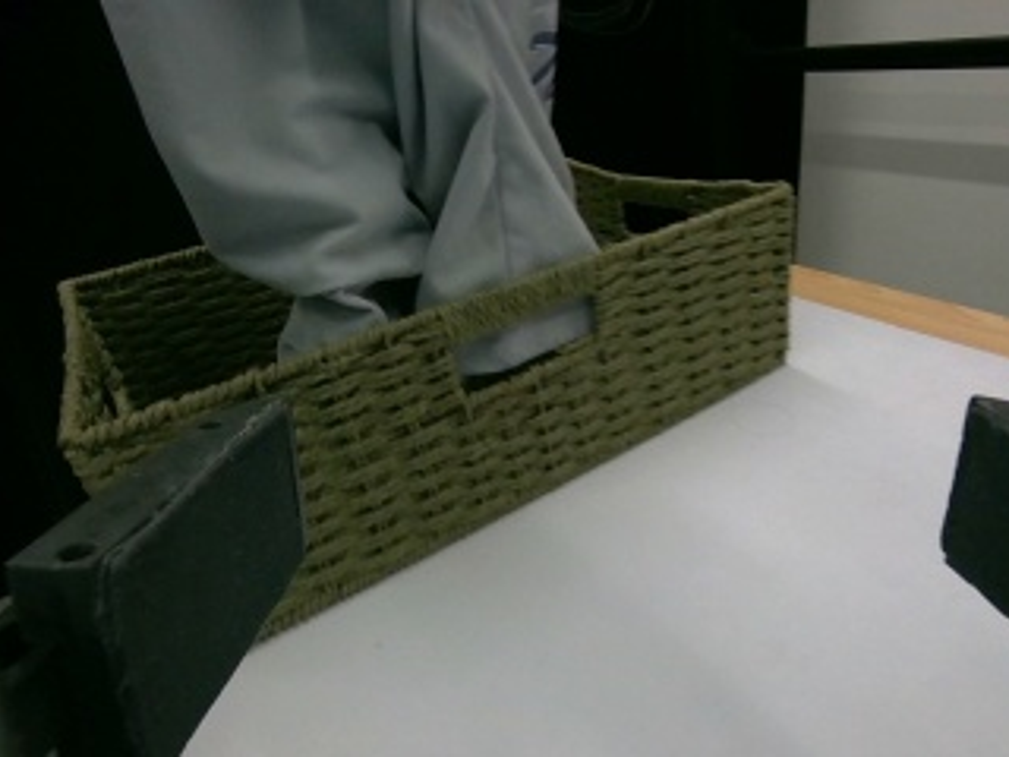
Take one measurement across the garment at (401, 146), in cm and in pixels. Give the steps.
True size ≈ 16.0 cm
Edge pixels: (177, 182), (548, 123)
Apparent size = √((548 - 177)² + (182 - 123)²) = 376 px
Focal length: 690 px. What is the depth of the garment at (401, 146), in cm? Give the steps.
Distance from the camera = focal length · true size / apparent size = 690 · 16.0 / 376 = 29.4 cm
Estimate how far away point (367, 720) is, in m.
0.26
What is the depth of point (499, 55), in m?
0.30
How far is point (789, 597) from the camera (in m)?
0.28
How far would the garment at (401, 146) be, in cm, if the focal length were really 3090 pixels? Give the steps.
Distance from the camera = focal length · true size / apparent size = 3090 · 16.0 / 376 = 131.5 cm
